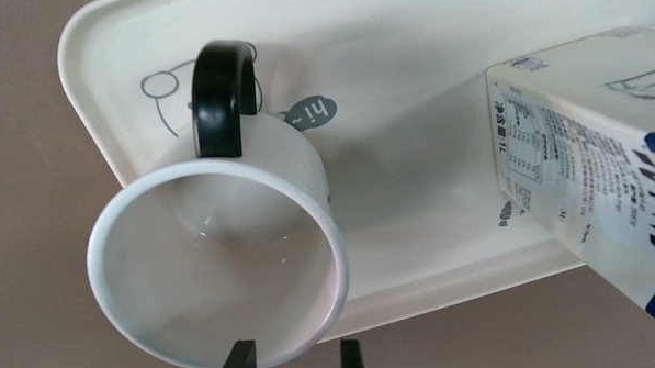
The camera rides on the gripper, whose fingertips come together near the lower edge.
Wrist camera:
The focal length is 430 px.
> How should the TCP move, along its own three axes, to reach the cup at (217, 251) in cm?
That's 4.7 centimeters to the left, 3.1 centimeters up and 6.7 centimeters forward.
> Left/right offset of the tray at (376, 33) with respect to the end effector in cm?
Roughly 3.5 centimeters to the right for the tray.
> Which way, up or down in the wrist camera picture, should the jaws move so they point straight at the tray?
Needs to go up.
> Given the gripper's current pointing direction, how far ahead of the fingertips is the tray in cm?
Still 5.3 centimeters.
